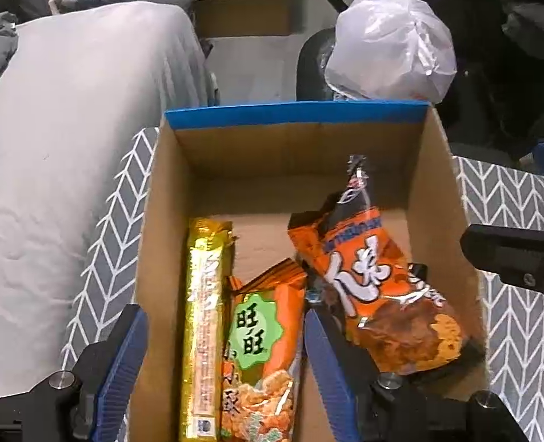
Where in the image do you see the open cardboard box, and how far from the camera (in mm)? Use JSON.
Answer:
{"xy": [450, 202], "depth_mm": 241}

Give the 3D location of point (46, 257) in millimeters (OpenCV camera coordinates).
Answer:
(-466, 77, 616)

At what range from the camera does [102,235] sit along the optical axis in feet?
1.138

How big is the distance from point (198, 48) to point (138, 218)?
0.943 meters

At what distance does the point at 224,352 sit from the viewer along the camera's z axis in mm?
276

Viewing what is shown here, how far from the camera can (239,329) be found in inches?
10.85

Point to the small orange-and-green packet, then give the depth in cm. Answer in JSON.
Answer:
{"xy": [264, 366], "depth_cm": 24.3}

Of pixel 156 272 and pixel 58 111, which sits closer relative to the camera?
pixel 156 272

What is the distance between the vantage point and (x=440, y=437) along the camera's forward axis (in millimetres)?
68

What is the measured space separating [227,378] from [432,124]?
10.38 inches

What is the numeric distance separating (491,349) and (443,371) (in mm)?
133

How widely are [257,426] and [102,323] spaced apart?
186mm

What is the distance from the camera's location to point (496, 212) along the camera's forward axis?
339 mm

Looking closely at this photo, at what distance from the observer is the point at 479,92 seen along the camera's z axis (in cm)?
68.8

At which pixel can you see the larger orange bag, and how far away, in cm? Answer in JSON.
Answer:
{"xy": [390, 292], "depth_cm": 21.0}

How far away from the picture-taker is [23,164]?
28.01 inches

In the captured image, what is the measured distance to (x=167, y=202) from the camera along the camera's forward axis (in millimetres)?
273

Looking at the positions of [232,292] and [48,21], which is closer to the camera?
[232,292]

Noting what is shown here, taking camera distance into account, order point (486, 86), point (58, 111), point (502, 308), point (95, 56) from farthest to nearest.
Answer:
point (95, 56), point (58, 111), point (486, 86), point (502, 308)

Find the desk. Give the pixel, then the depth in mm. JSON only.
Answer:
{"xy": [512, 327], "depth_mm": 290}

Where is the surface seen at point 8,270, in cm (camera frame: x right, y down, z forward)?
(-57.1, 11.2, 60.4)

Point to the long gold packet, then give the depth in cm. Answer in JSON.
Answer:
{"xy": [204, 338], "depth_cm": 27.4}
